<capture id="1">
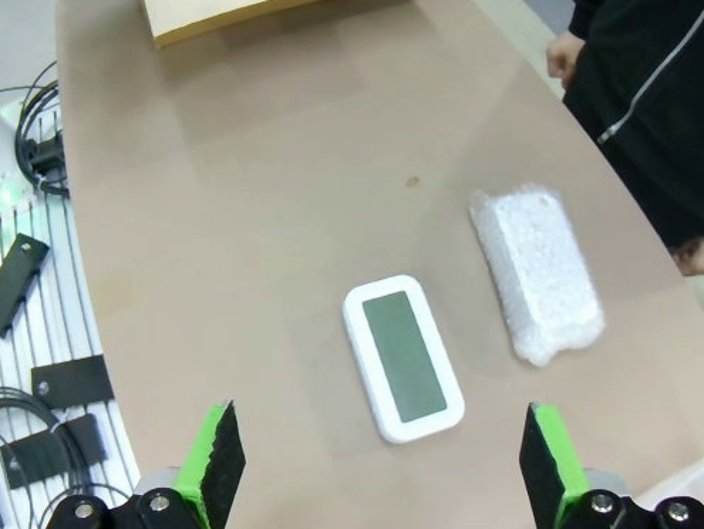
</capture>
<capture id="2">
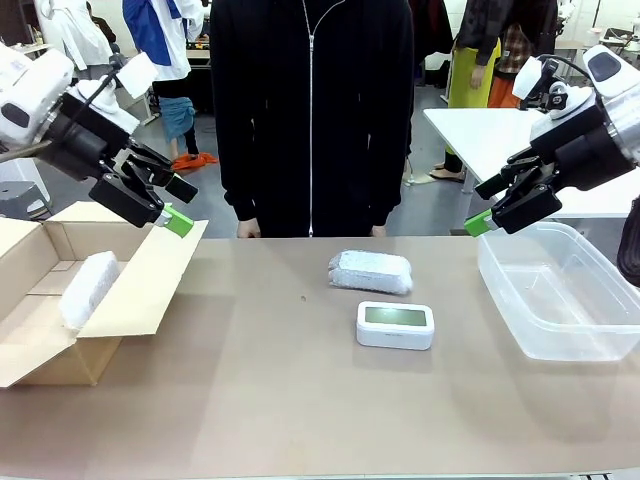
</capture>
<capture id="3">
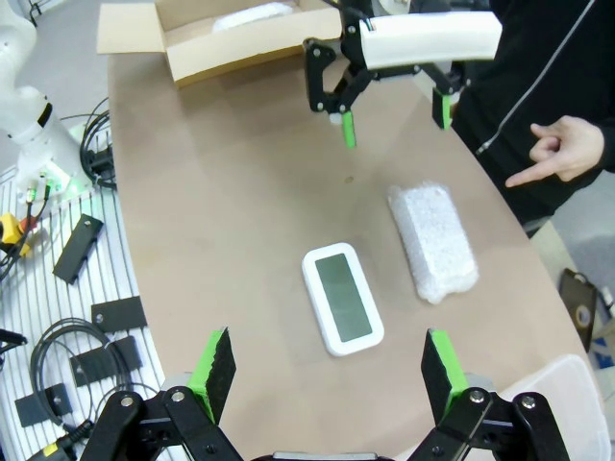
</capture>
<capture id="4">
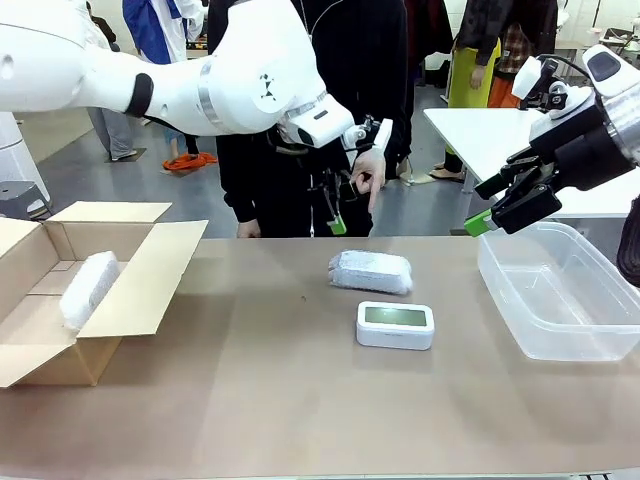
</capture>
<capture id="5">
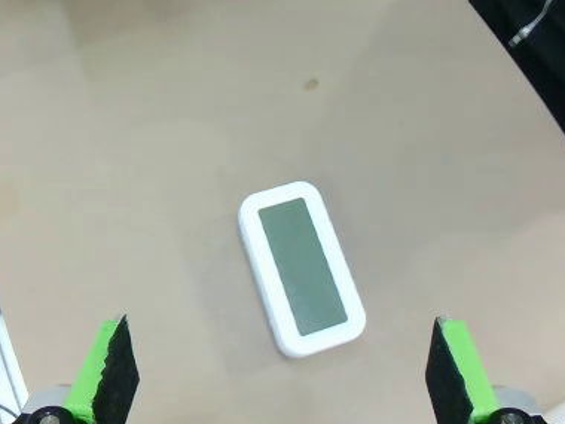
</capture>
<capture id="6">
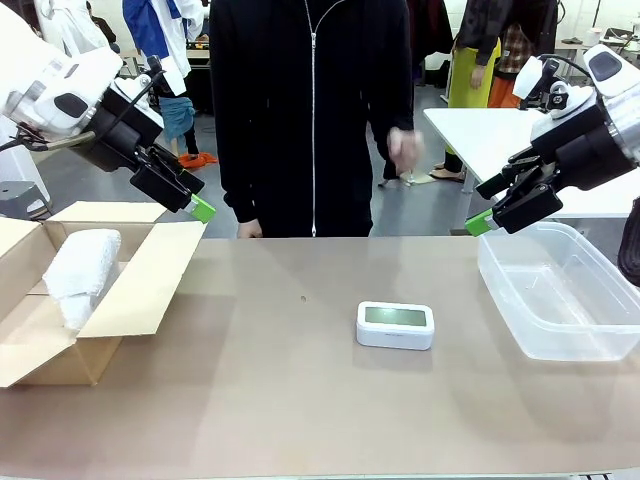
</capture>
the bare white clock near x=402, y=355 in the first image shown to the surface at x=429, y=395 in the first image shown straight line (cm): 4
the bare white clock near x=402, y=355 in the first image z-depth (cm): 42
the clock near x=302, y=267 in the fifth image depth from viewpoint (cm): 43
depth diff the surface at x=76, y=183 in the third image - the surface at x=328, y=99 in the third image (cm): 41
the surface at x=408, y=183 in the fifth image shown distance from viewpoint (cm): 51
